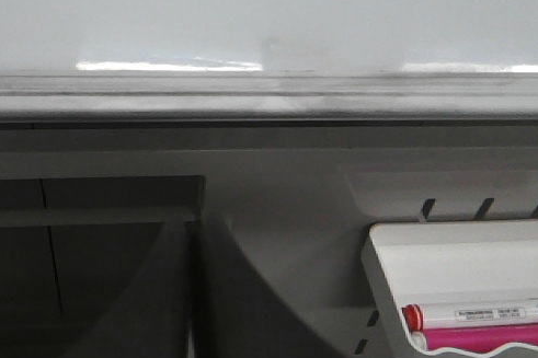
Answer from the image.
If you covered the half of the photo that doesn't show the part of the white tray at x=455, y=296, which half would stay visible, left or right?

Right.

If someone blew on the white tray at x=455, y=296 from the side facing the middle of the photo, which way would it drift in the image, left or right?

Right.

